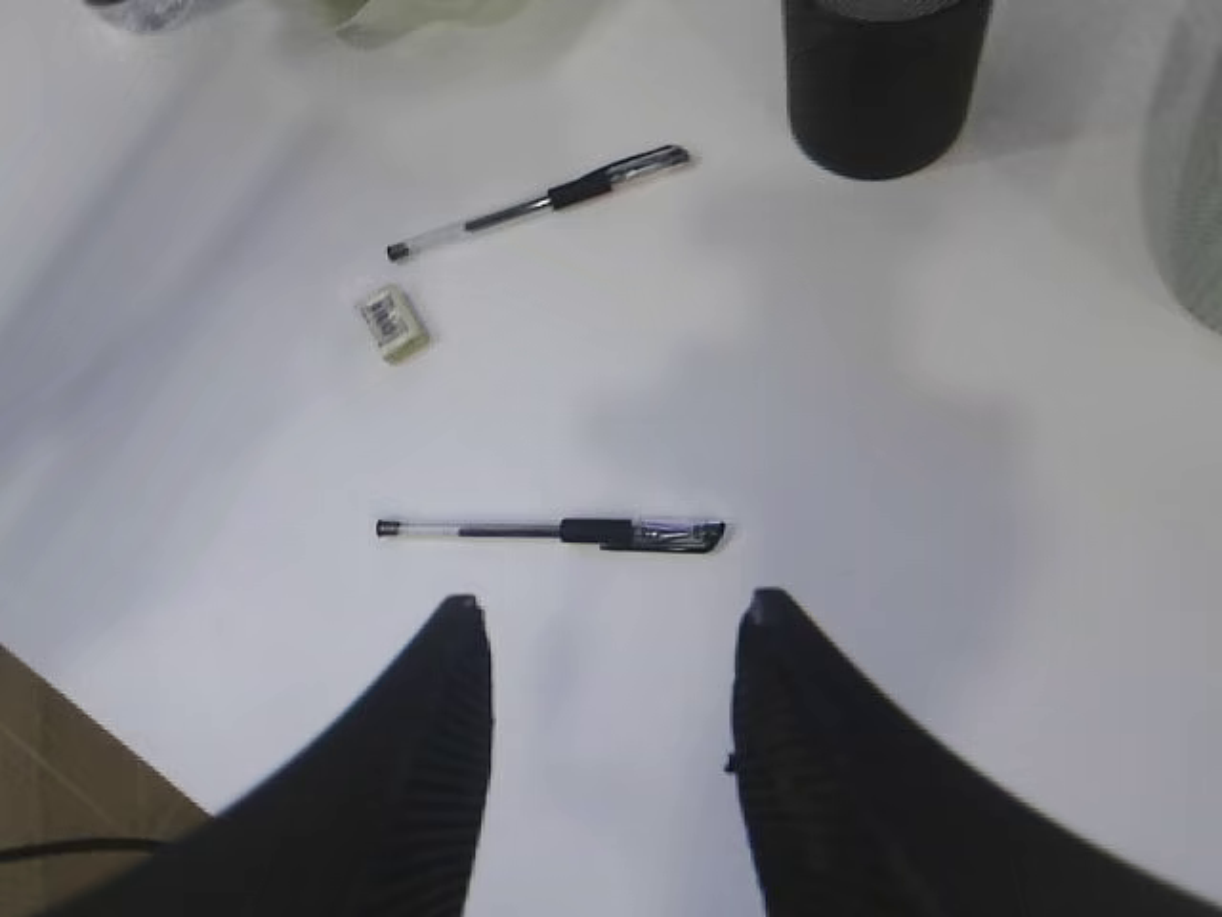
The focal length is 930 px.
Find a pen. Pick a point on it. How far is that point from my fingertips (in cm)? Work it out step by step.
Where the fingertips would meet: at (605, 619), depth ≈ 12.1 cm
Pen: at (604, 180), depth ≈ 44.0 cm
Ahead = object depth − fingertip depth = 44.0 − 12.1 = 31.9 cm
Right of the fingertips ≈ -0.3 cm
Down from the fingertips ≈ -13.9 cm
Straight-line distance = √(ahead² + right² + down²) = √(31.9² + (-0.3)² + (-13.9)²) = 34.8 cm
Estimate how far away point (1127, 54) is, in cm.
41.5
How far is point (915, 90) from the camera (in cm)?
35.8
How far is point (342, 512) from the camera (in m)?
0.422
